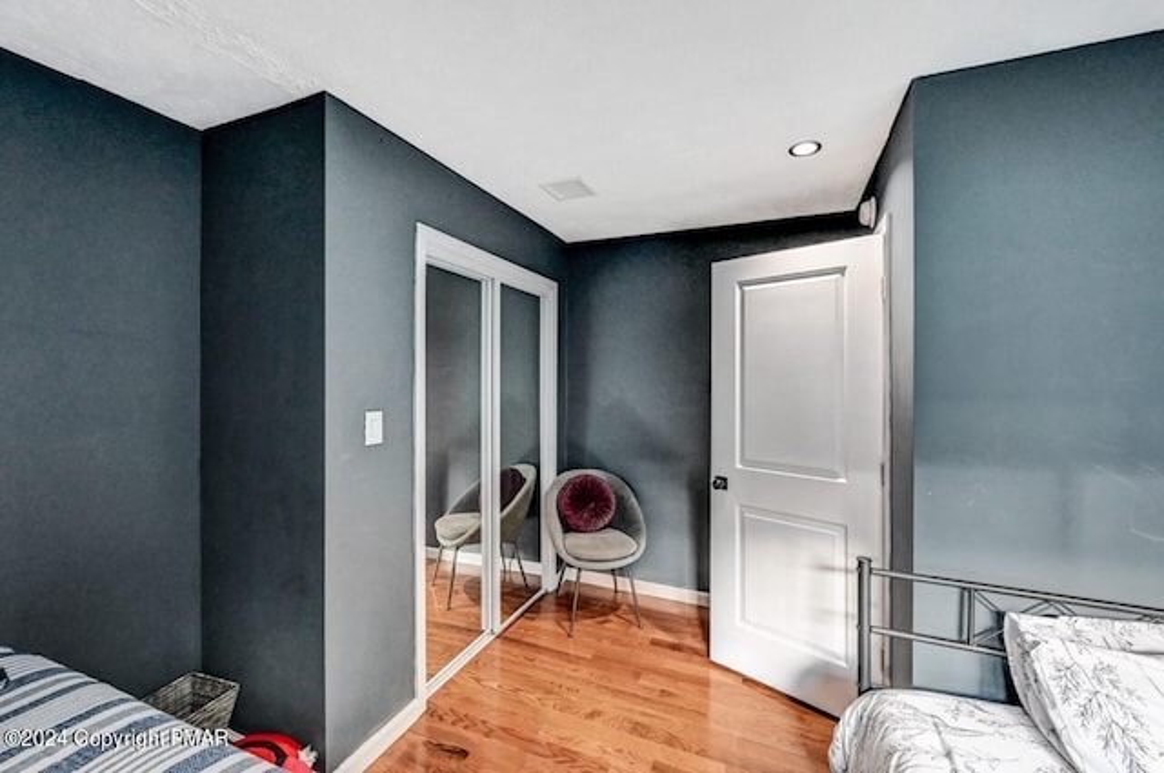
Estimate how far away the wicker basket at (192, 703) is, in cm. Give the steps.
Edge pixels: (146, 695), (231, 721)
Physical size ≈ 32.7 cm
Size in pixels = sqrt((231 - 146)^2 + (721 - 695)^2) = 89 px
Focal length ≈ 500 px
Distance = focal length * physical size / size in pixels = 500 * 32.7 / 89 = 183.7 cm
